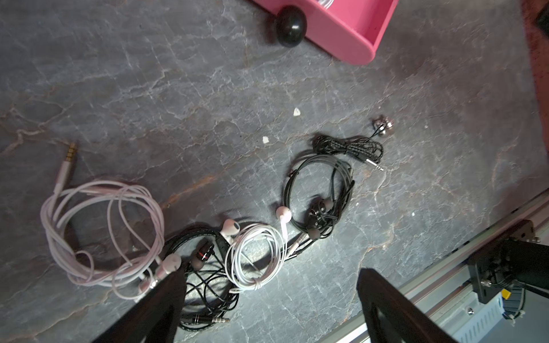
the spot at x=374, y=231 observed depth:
24.6 centimeters
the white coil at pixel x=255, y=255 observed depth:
19.2 centimeters
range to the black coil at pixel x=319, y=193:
22.1 centimeters
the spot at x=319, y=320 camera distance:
21.3 centimeters
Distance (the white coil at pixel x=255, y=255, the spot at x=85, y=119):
17.9 centimeters
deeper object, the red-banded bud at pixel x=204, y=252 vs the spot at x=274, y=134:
the spot at x=274, y=134
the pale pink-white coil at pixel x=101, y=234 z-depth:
15.0 centimeters
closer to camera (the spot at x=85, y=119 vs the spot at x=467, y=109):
the spot at x=85, y=119
